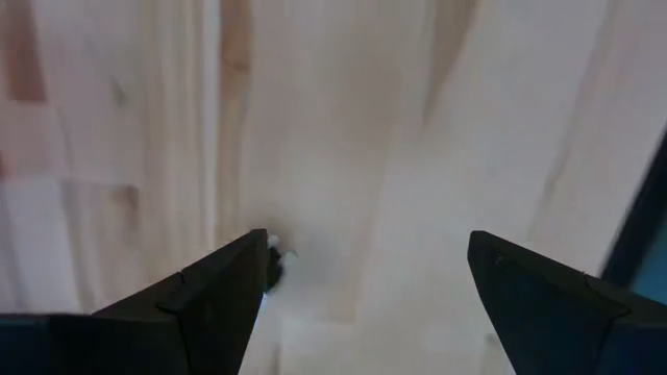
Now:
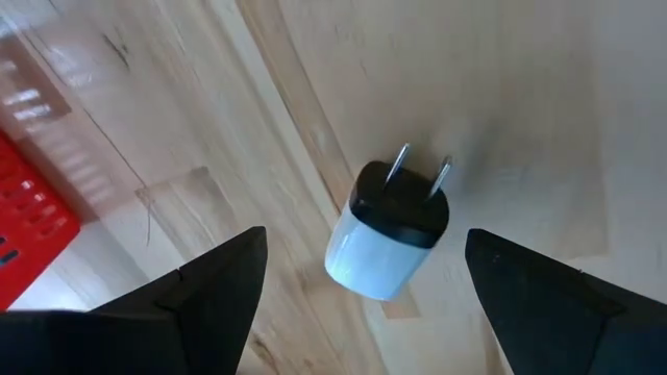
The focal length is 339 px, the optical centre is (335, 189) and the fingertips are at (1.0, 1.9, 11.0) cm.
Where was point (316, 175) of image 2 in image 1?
[214, 225]
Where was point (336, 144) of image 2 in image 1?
[237, 210]
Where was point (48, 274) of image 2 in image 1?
out of view
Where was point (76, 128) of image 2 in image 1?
[40, 117]
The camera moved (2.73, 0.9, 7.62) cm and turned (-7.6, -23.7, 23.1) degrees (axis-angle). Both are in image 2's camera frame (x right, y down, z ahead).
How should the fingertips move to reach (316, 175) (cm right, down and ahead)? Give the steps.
Match in image 1: (214, 225)
Lens distortion: small
Corrected for the turn = (214, 225) rotated by (7.6, 23.7, -23.1) degrees = (369, 194)
Shift in x = 369 - 316 = 53 px
Pixels from centre = 369 - 335 = 34 px
Depth = (focal length * move right - pixels from centre * move ahead) / shift = (339 * 2.73 - 34 * 7.62) / 53 = (925.47 - 259.08) / 53 = 666.39 / 53 = 12.6 cm
Right of the camera = (x - centre x) * depth / focal length = (316 - 335) * 12.6 / 339 = -0.7 cm
Down from the camera = (y - centre y) * depth / focal length = (175 - 189) * 12.6 / 339 = -0.5 cm
From the fingertips = (right, down, depth) - fingertips = (-0.7, -0.5, 12.6) - (1.0, 1.9, 11.0) = (-1.7, -2.4, 1.6) cm
Between the fingers? no
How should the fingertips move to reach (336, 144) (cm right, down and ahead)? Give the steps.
Match in image 1: (237, 210)
Lens distortion: small
Corrected for the turn = (237, 210) rotated by (7.6, 23.7, -23.1) degrees = (383, 173)
Shift in x = 383 - 336 = 47 px
Pixels from centre = 383 - 335 = 48 px
Depth = (focal length * move right - pixels from centre * move ahead) / shift = (339 * 2.73 - 48 * 7.62) / 47 = (925.47 - 365.76) / 47 = 559.71 / 47 = 11.9 cm
Right of the camera = (x - centre x) * depth / focal length = (336 - 335) * 11.9 / 339 = 0.0 cm
Down from the camera = (y - centre y) * depth / focal length = (144 - 189) * 11.9 / 339 = -1.6 cm
From the fingertips = (right, down, depth) - fingertips = (0.0, -1.6, 11.9) - (1.0, 1.9, 11.0) = (-1.0, -3.5, 0.9) cm
Between the fingers? no
